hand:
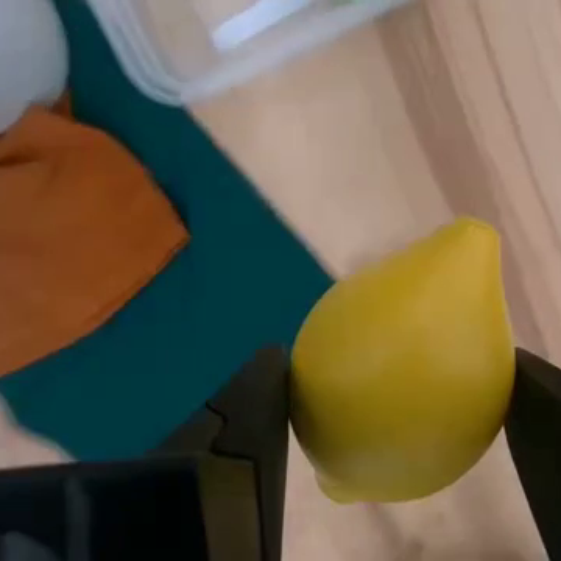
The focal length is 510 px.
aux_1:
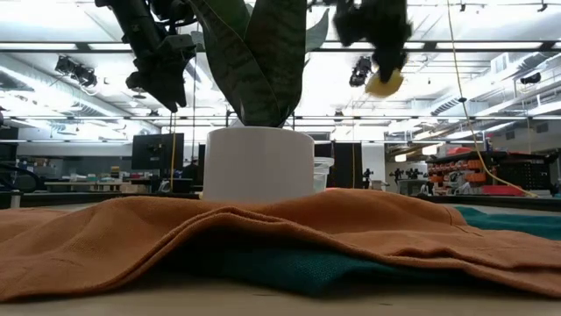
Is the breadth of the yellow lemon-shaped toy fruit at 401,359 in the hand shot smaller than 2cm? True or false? false
